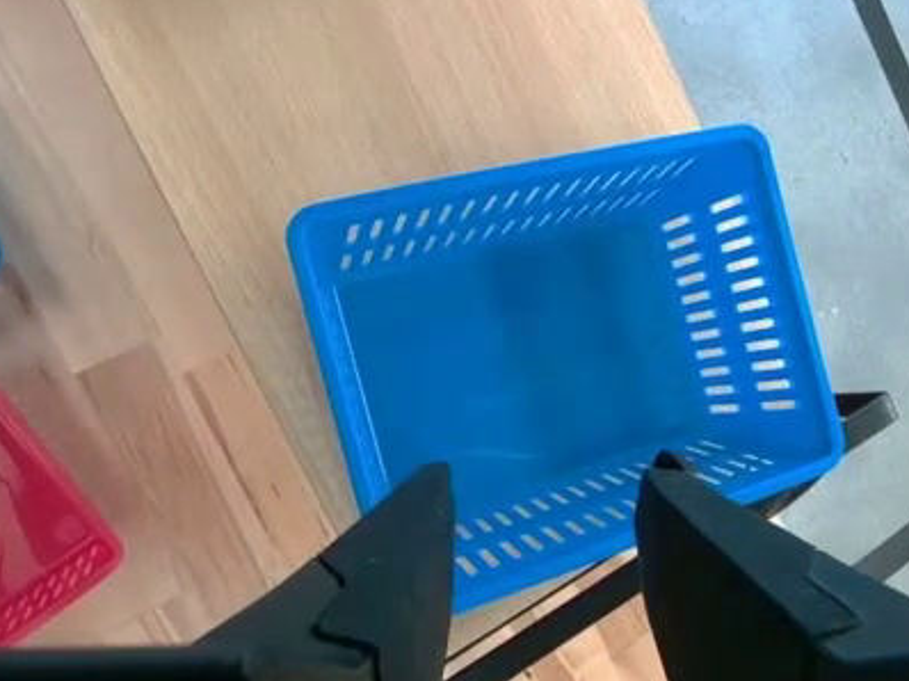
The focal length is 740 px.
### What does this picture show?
An empty blue plastic basket with slotted sides sits on a wooden surface, with black gripper fingers in front of it and part of a red plastic container at the left.

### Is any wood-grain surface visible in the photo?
Yes, wood-grain surfaces are visible.

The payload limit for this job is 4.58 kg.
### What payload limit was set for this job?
4.58 kg

### Is the blue basket at column 560, row 353 at a distance of less than 16 in from the tips of the gripper fingers?
yes

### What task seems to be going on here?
The gripper seems to be reaching for the blue basket or working over it.

